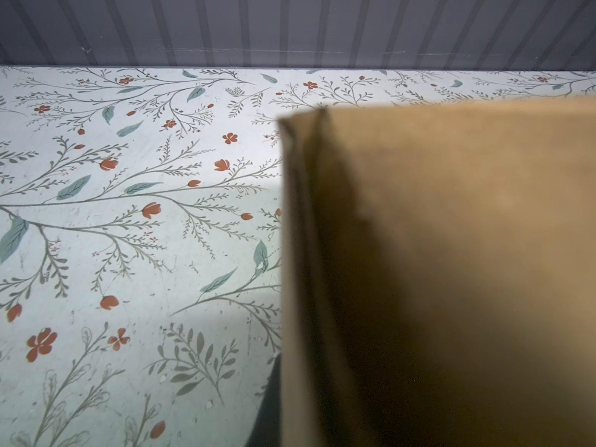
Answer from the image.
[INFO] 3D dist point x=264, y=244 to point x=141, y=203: 11.3 centimeters
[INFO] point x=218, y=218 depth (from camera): 21.0 centimeters
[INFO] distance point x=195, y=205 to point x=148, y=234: 4.2 centimeters
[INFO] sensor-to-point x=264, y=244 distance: 20.0 centimeters
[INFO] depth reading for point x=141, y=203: 21.2 centimeters
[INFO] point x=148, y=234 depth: 19.6 centimeters
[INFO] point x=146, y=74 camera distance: 32.4 centimeters
